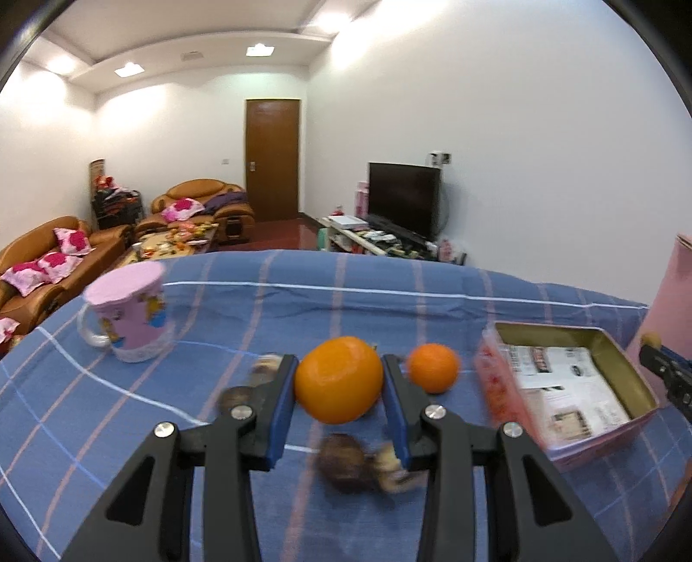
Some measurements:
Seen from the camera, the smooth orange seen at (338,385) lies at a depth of 9.6cm.
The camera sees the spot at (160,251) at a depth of 148.6cm.
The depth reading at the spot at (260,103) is 320.5cm.
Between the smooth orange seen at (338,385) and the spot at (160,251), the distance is 187.0cm.
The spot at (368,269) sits 30.0cm from the camera.
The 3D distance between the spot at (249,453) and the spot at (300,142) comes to 452.7cm.
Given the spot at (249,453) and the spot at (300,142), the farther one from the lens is the spot at (300,142).
